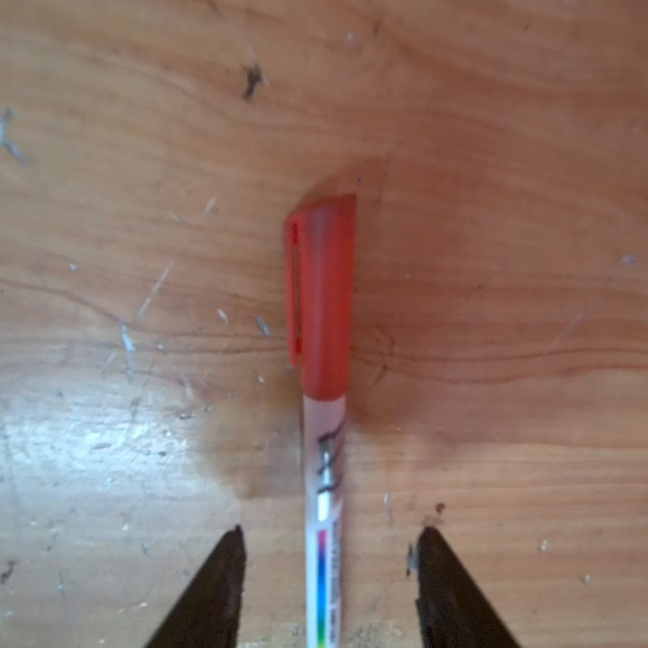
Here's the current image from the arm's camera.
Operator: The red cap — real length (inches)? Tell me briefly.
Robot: 1.7 in.
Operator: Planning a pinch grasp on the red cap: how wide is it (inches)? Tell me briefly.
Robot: 0.6 in or so.
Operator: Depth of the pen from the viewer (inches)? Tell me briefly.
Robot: Roughly 3.2 in from the viewpoint.
